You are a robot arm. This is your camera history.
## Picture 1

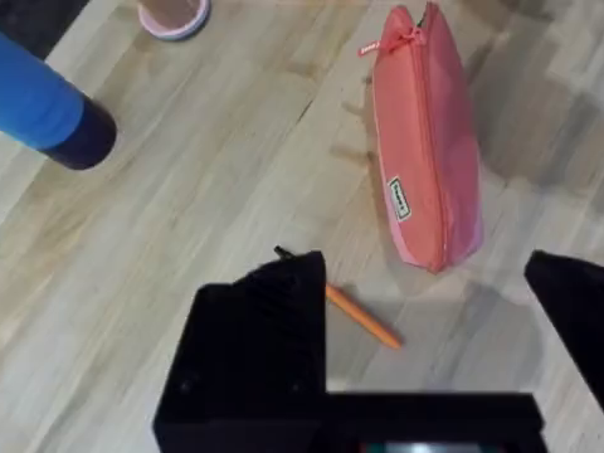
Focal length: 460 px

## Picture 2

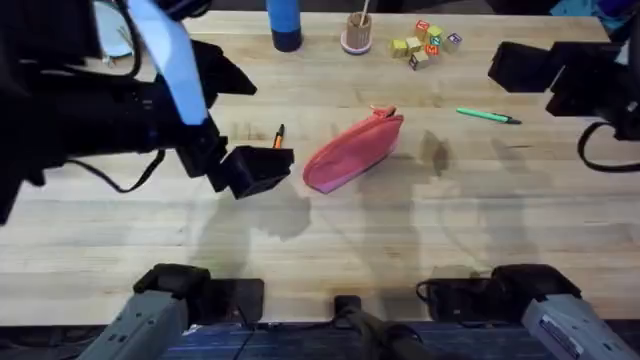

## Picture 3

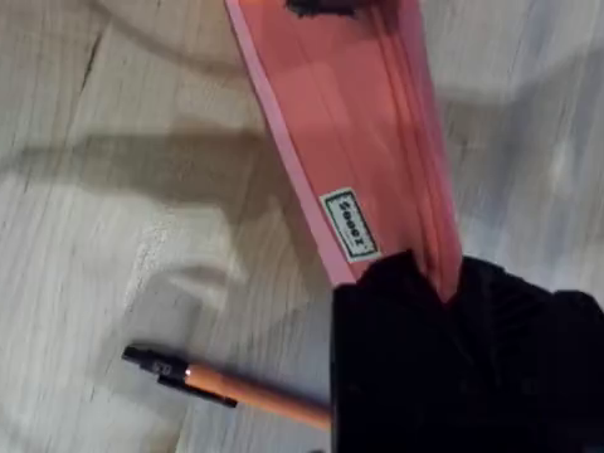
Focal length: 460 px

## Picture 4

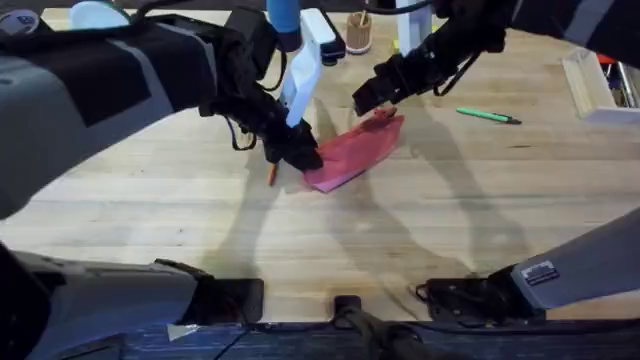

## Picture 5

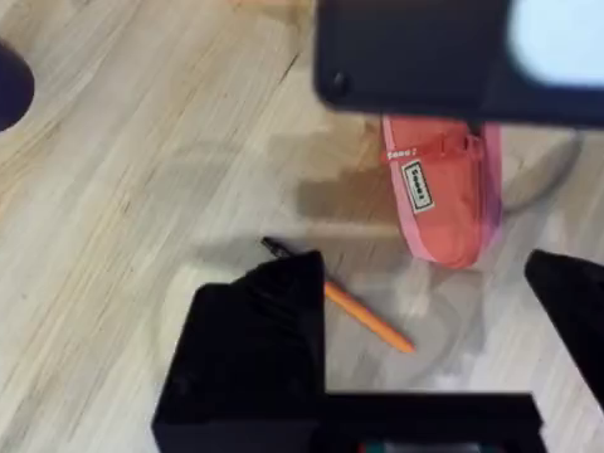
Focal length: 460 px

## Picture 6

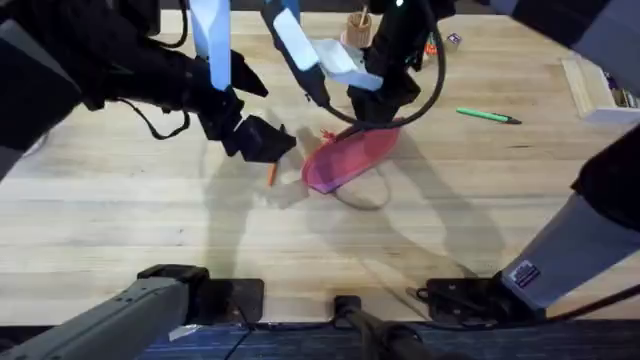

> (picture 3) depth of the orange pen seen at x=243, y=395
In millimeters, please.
244 mm.
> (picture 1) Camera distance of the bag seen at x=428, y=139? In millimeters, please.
347 mm.
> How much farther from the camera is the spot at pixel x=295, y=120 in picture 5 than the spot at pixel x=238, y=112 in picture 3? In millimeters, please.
134 mm.
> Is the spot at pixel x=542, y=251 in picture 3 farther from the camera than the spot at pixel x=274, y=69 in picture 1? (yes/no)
No.
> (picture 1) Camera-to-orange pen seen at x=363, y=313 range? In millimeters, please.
406 mm.
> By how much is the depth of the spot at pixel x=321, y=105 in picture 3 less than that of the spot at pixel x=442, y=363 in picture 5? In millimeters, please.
155 mm.
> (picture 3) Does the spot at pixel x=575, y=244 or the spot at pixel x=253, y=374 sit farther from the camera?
The spot at pixel x=575, y=244.
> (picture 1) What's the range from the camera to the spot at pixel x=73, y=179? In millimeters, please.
509 mm.
